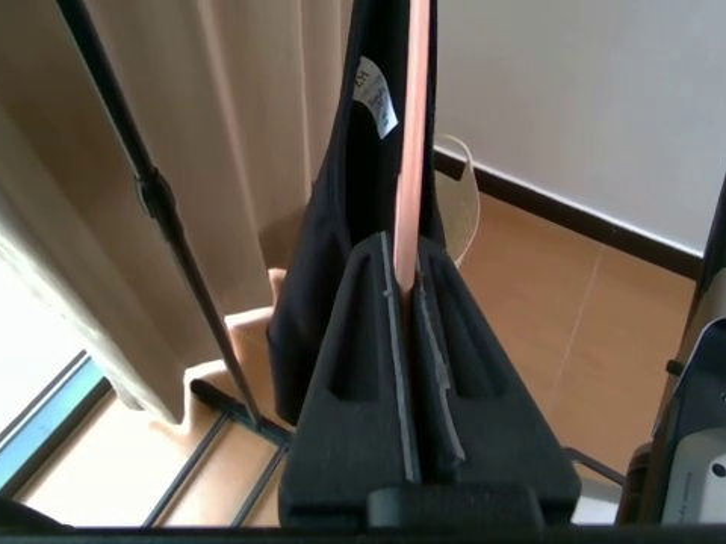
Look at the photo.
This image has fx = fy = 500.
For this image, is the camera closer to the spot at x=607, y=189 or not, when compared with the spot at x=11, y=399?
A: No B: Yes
A

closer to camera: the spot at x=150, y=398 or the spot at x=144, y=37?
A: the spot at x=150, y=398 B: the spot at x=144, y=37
B

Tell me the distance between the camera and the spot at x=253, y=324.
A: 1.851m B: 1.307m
B

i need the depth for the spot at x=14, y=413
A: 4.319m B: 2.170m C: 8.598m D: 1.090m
D

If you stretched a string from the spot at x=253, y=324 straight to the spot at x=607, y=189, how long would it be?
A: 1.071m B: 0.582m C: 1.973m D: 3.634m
A

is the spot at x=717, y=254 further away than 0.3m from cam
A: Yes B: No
A

